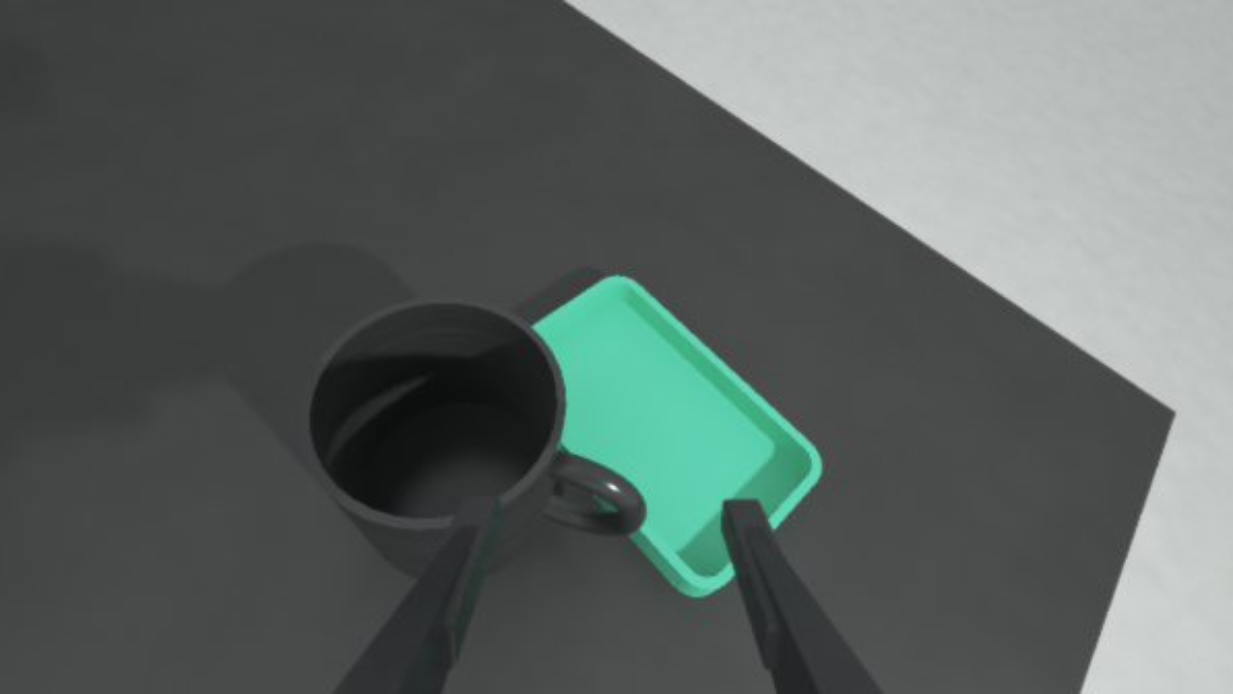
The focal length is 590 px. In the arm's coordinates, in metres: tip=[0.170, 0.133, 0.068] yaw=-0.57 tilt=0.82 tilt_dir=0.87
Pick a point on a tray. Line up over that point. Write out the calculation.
Tray: pixel (672, 428)
Where the gripper would land if it went straight down: (571, 597)
Gap right in the image ≈ 0.045 m
Gap up in the image ≈ 0.075 m
Image right, in the arm's axes = (cos(yaw), sin(yaw)) = (cos(-0.57), sin(-0.57)) = (0.842, -0.540)
Image up, in the arm's axes = (-sin(yaw), cos(yaw)) = (0.540, 0.842)
Move = gap right · image right + gap up · image up = 0.045 · (0.842, -0.540) + 0.075 · (0.540, 0.842) = (0.078, 0.039) m
Goal = tip + move = (0.170, 0.133) + (0.078, 0.039) = (0.248, 0.172) m
Length of the move = √(0.078² + 0.039²) = 0.087 m
Lined up already (within 0.02 m)? 0.087 ≥ 0.02, so no
